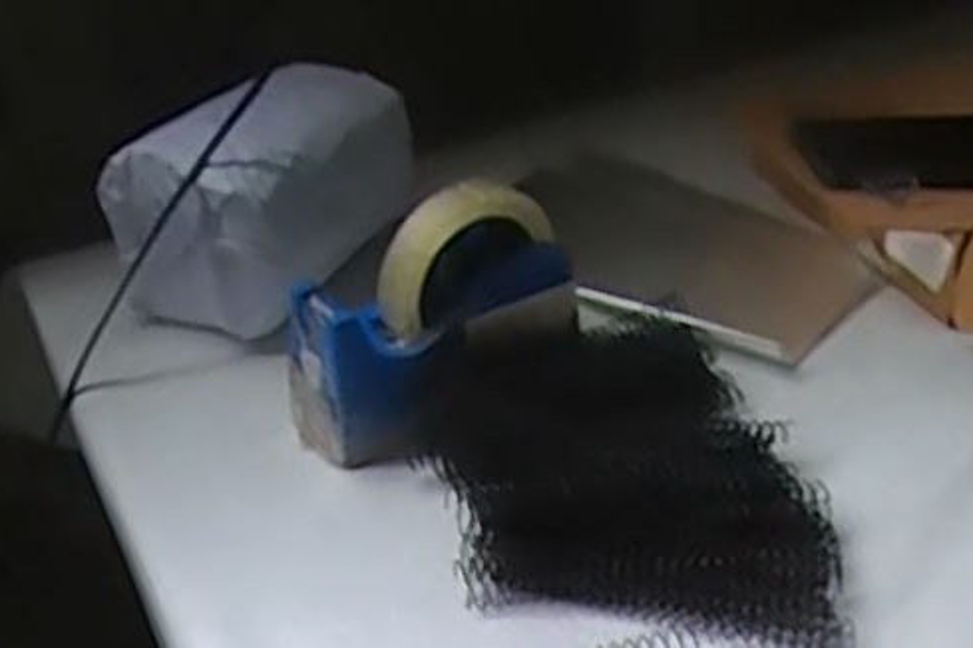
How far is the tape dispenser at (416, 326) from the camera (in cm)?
61.6
